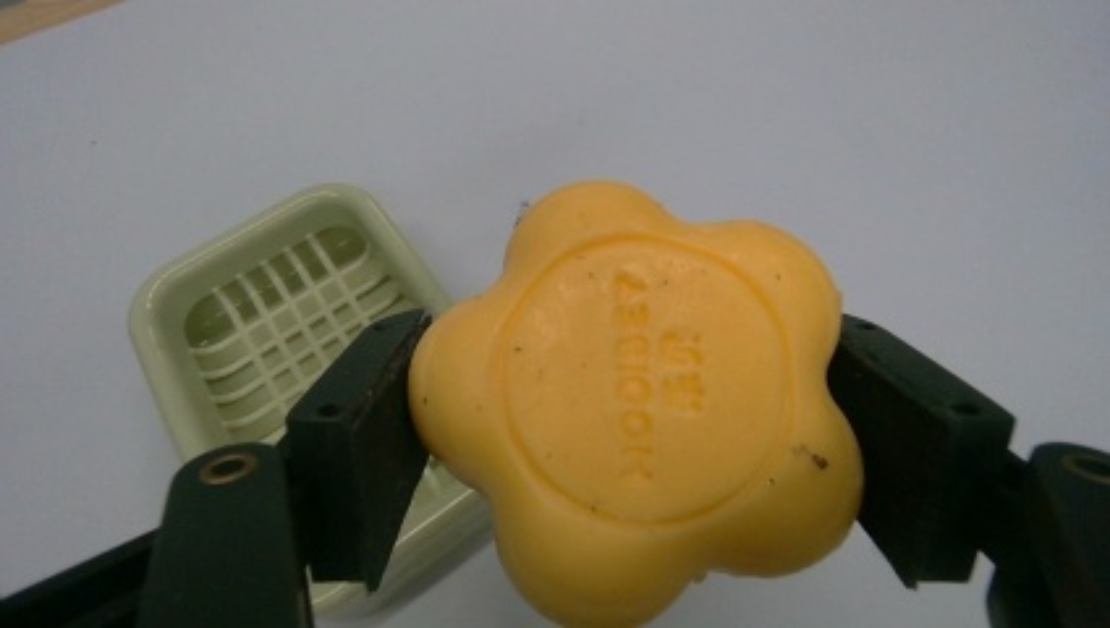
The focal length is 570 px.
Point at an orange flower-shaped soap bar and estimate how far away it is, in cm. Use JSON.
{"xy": [621, 401], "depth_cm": 6.3}
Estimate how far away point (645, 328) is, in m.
0.07
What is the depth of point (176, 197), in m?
0.23
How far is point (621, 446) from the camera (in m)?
0.06
